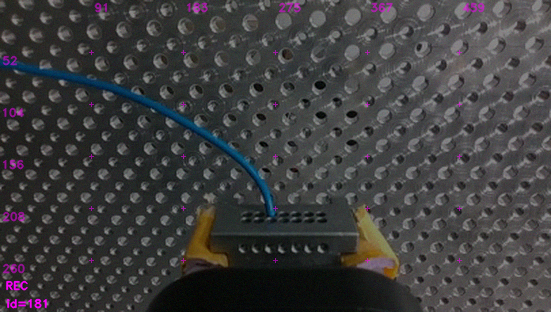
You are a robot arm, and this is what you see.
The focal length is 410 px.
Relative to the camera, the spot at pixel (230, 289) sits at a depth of 78 millimeters.
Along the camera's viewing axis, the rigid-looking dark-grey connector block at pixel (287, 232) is 114 millimeters out.
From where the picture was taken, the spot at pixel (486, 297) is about 305 millimeters away.
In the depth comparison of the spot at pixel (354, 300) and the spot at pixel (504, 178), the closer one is the spot at pixel (354, 300).
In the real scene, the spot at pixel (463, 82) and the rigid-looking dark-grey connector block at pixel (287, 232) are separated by 181 millimeters, point to point.
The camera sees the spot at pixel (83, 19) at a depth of 259 millimeters.
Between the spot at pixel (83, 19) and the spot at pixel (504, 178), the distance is 285 millimeters.
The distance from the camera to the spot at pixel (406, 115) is 257 millimeters.
